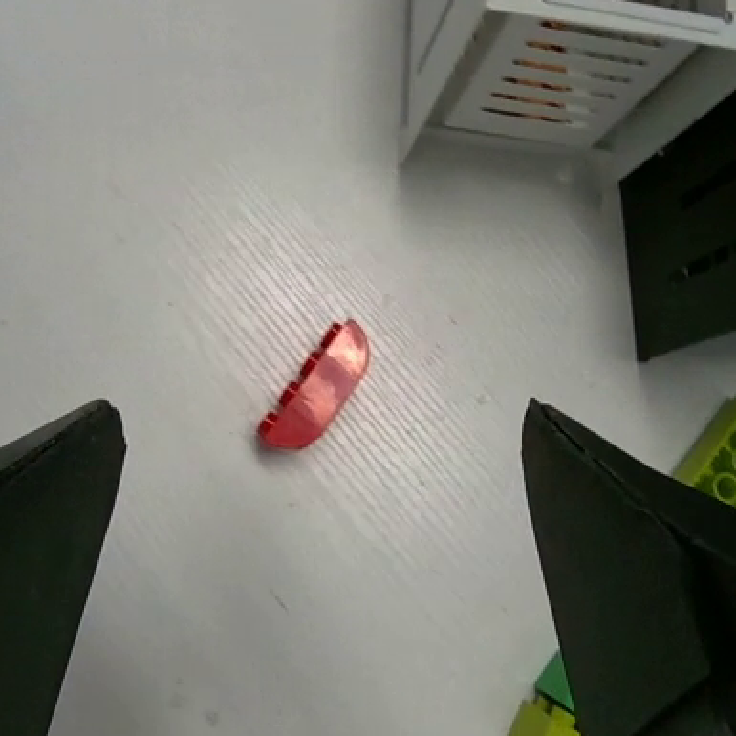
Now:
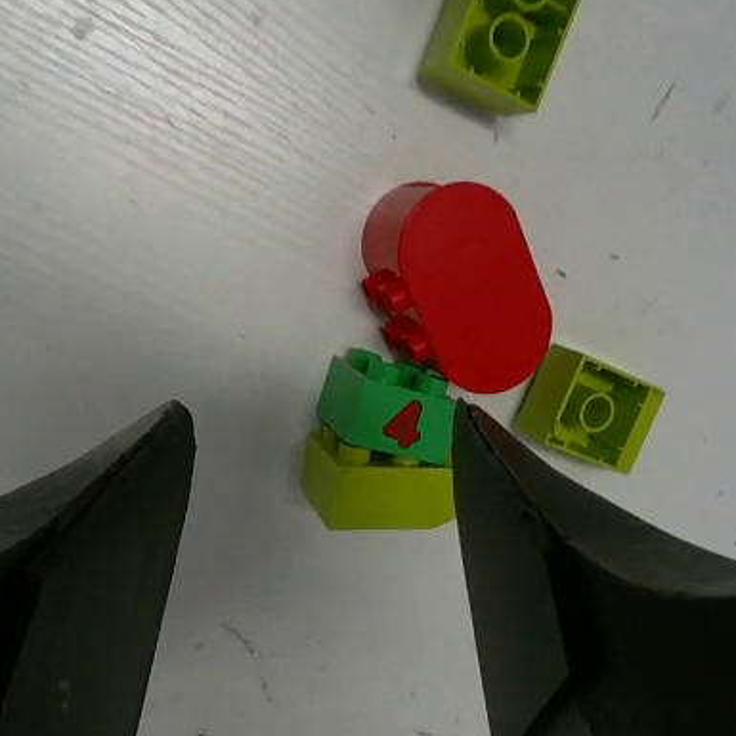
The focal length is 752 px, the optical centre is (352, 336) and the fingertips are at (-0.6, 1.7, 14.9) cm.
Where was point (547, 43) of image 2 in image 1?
out of view
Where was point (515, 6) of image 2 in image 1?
[733, 471]
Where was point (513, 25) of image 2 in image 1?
[730, 481]
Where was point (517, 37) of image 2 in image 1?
[731, 489]
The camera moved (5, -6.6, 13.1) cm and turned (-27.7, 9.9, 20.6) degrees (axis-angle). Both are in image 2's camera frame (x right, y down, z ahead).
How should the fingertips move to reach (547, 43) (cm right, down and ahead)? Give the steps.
Same point in image 1: out of view, so can't triangulate
Depth by eye: about 21.6 cm
Right of the camera = (x - centre x) * depth / focal length = (547 - 352) * 21.6 / 752 = 5.6 cm
Down from the camera = (y - centre y) * depth / focal length = (43 - 336) * 21.6 / 752 = -8.4 cm
Offset = (right, down, depth) - fingertips = (5.6, -8.4, 21.6) - (-0.6, 1.7, 14.9) = (6.2, -10.1, 6.7) cm
Would the fingertips close on that exact spot? no
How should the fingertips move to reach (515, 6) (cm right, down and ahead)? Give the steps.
Same point in image 1: (733, 471)
Lens distortion: too large to triangulate
Depth by eye: about 21.2 cm
Right of the camera = (x - centre x) * depth / focal length = (515 - 352) * 21.2 / 752 = 4.6 cm
Down from the camera = (y - centre y) * depth / focal length = (6 - 336) * 21.2 / 752 = -9.3 cm
Offset = (right, down, depth) - fingertips = (4.6, -9.3, 21.2) - (-0.6, 1.7, 14.9) = (5.2, -11.0, 6.3) cm
Would the fingertips close on that exact spot? no
